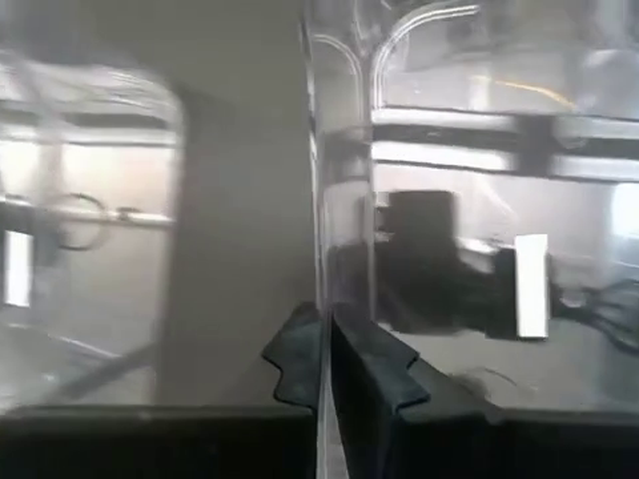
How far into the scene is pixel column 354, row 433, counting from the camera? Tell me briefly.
Maybe 8 centimetres.

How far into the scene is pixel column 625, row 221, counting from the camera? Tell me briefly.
Maybe 16 centimetres.

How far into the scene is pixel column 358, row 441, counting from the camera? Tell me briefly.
Maybe 8 centimetres.

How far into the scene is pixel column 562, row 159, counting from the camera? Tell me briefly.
Maybe 16 centimetres.

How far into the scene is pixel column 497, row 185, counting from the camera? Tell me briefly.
Maybe 16 centimetres.

